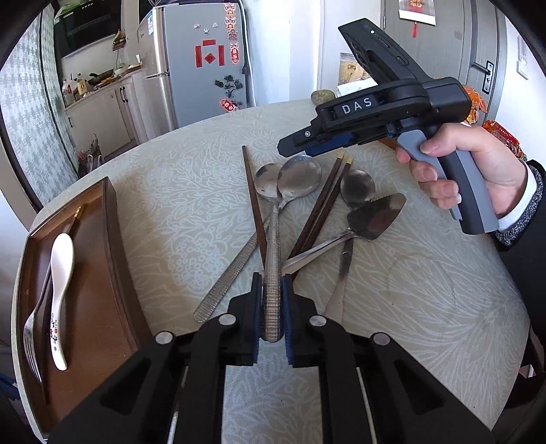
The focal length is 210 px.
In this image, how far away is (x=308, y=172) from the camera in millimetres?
203

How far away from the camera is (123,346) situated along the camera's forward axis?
10.2 centimetres

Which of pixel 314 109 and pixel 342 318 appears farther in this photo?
pixel 314 109

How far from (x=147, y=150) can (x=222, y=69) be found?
664 millimetres

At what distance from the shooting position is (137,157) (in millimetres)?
297

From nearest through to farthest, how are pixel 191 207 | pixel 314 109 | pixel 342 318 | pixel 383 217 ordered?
1. pixel 342 318
2. pixel 383 217
3. pixel 191 207
4. pixel 314 109

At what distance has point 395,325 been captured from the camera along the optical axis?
12.1cm

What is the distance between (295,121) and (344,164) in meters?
0.167

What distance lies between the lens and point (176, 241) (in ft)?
0.578

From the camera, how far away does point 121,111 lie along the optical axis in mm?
1353

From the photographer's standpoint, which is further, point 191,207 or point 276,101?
point 276,101

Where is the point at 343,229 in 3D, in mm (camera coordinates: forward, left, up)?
(184, -66, -3)

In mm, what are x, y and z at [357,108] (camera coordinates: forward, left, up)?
(114, -57, 78)

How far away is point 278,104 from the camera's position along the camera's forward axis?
17.67 inches

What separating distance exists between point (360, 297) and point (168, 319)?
14.2 centimetres

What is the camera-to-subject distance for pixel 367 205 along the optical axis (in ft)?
0.611

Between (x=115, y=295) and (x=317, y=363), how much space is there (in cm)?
13.2

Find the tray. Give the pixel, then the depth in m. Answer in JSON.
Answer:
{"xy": [113, 239], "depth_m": 0.151}
